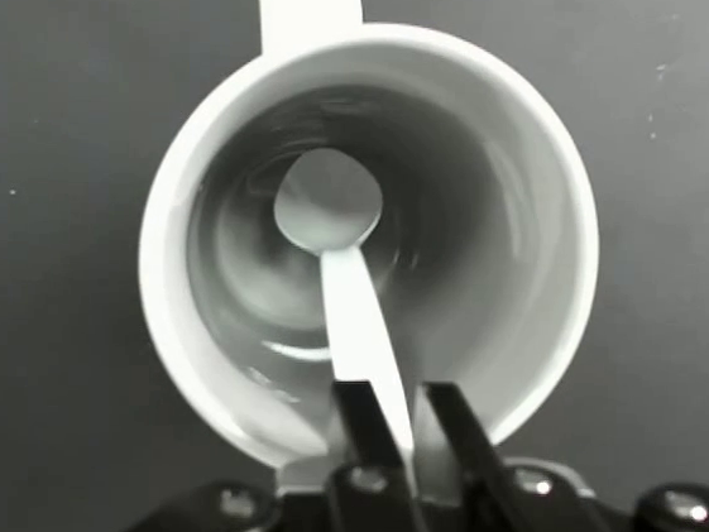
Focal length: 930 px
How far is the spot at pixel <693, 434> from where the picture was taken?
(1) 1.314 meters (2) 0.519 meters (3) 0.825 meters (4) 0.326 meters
(4) 0.326 meters
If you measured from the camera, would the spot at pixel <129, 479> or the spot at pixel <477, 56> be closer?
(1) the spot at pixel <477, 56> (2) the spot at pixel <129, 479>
(1) the spot at pixel <477, 56>
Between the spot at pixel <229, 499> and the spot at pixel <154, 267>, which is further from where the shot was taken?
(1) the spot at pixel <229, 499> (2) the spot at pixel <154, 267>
(2) the spot at pixel <154, 267>
